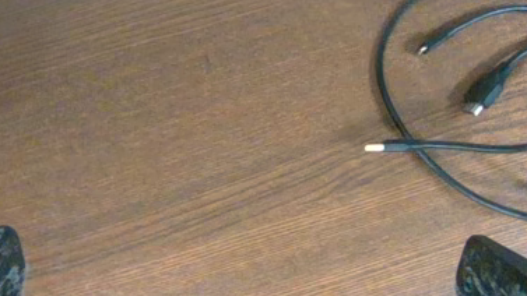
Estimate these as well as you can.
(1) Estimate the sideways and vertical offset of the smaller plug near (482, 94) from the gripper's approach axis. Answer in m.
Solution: You'd move 0.186 m to the right and 0.086 m down.
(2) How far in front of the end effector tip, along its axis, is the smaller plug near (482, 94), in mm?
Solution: 255 mm from the fingertips.
